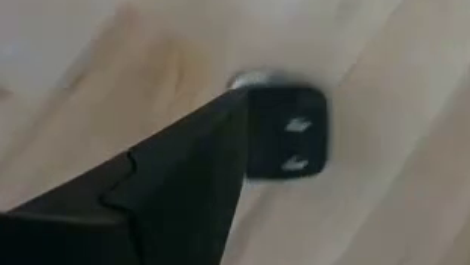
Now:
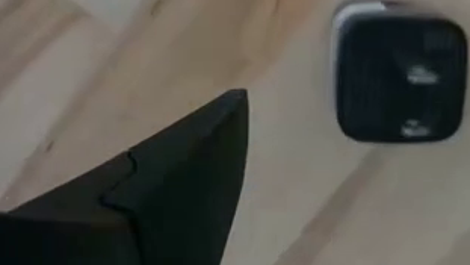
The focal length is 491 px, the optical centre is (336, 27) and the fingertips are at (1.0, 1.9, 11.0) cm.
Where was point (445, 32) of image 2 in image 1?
[312, 95]
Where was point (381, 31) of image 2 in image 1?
[266, 93]
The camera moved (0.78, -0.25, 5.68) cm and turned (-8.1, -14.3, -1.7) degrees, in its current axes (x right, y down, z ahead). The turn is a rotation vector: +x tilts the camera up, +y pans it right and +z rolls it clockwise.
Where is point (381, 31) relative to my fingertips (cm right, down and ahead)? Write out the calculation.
Match in image 1: (266, 93)
Lens distortion: small
Without the rotation = (266, 93) rotated by (8.1, 14.3, 1.7) degrees = (389, 22)
Parallax in y = 22 − 31 = -9 px, too small to triangulate
Depth by eye ≈ 16.0 cm
Right of the camera = (x − centre x) × depth / focal length = (381 − 336) × 16.0 / 491 = 1.5 cm
Down from the camera = (y − centre y) × depth / focal length = (31 − 27) × 16.0 / 491 = 0.1 cm
From the fingertips = (right, down, depth) − fingertips = (1.5, 0.1, 16.0) − (1.0, 1.9, 11.0) = (0.5, -1.8, 5.0) cm
Between the fingers? no
